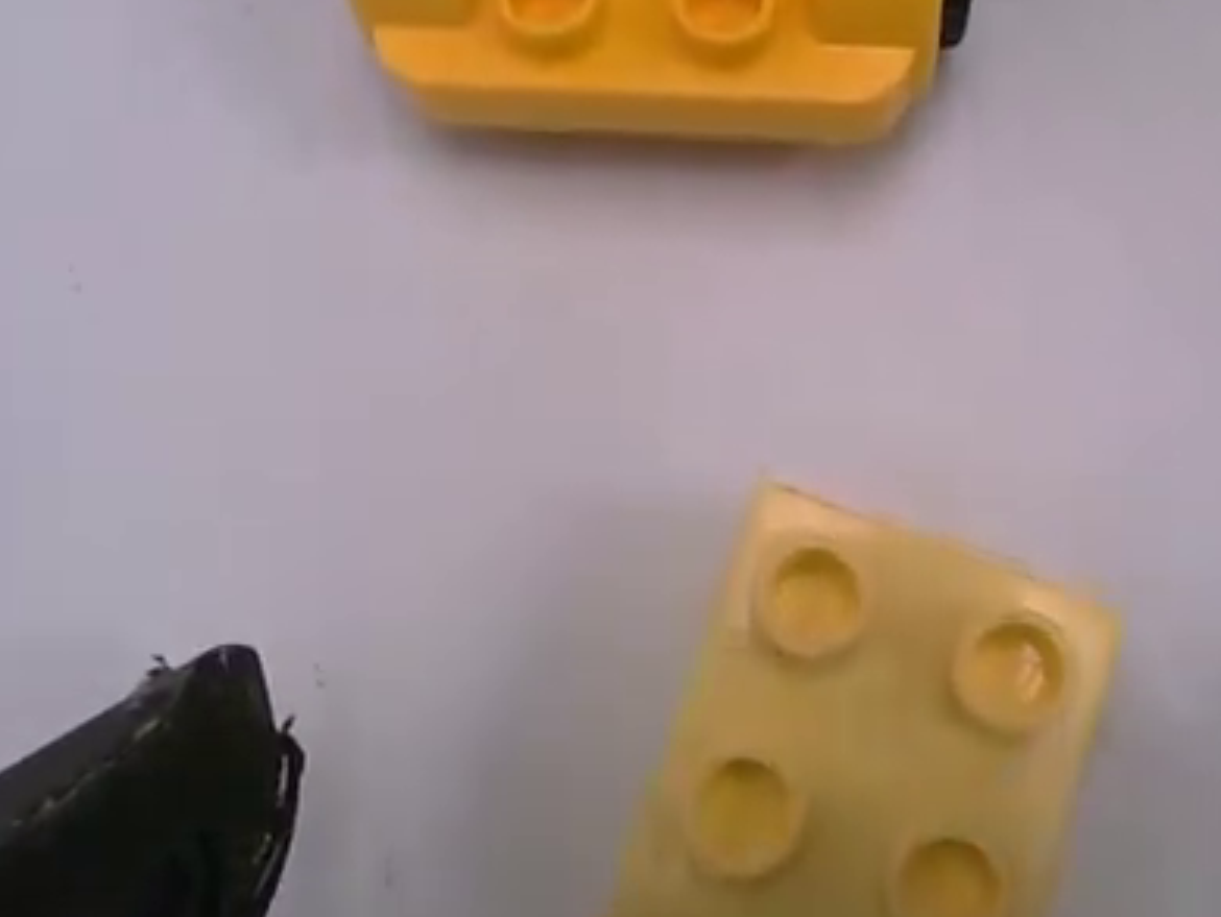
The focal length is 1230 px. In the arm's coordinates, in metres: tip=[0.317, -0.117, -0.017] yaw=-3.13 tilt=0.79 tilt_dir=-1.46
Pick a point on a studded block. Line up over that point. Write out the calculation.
Studded block: pixel (881, 755)
Going straight down, the gripper lands at: (804, 723)
Error right in the picture ≈ 0.006 m
Error up in the picture ≈ -0.003 m
Picture right, in the arm's axes = (cos(yaw), sin(yaw)) = (cos(-3.13), sin(-3.13)) = (-1.000, -0.012)
Picture up, in the arm's axes = (-sin(yaw), cos(yaw)) = (0.012, -1.000)
Move = error right × picture right + error up × picture up = 0.006 × (-1.000, -0.012) + (-0.003) × (0.012, -1.000) = (-0.006, 0.003) m
Goal = tip + move = (0.317, -0.117) + (-0.006, 0.003) = (0.311, -0.114) m
Distance to move = √((-0.006)² + 0.003²) = 0.007 m
Lined up to begin with (within 0.02 m)? 0.007 < 0.02, so yes
